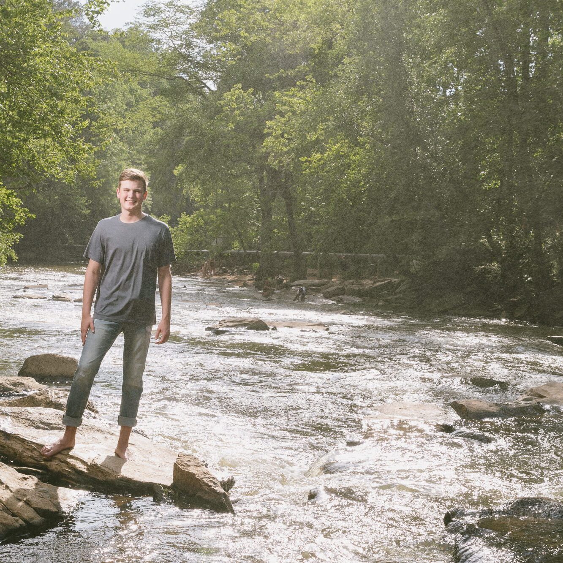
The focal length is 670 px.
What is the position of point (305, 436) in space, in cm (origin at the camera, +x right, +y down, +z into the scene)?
(22, 143, 620)

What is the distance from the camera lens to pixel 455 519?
399 cm

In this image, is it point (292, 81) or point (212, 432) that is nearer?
point (212, 432)

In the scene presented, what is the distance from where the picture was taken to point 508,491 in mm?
4773

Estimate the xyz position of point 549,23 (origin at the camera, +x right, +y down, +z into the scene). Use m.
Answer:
(6.70, -6.44, 16.78)

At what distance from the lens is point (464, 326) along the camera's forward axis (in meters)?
16.5

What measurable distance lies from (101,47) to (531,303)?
36.0 m

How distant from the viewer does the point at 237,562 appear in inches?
135

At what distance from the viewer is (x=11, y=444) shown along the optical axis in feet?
14.2

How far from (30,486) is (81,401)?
2.12 feet

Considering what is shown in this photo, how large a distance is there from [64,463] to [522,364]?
8.46 meters

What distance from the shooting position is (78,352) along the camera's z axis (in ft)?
33.8

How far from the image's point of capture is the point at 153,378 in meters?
8.52

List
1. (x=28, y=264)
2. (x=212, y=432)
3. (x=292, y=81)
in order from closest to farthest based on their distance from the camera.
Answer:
(x=212, y=432) → (x=292, y=81) → (x=28, y=264)

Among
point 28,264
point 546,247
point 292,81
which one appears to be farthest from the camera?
point 28,264

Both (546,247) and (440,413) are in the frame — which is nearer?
(440,413)

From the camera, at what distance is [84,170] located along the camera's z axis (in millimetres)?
18750

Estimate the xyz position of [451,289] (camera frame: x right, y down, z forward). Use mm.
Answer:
(5317, 251, 21031)

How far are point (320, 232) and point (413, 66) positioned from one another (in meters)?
8.43

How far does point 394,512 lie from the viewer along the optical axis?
431 centimetres

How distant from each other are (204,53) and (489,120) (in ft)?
59.9

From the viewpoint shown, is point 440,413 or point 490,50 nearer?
point 440,413

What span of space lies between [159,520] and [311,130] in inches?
838
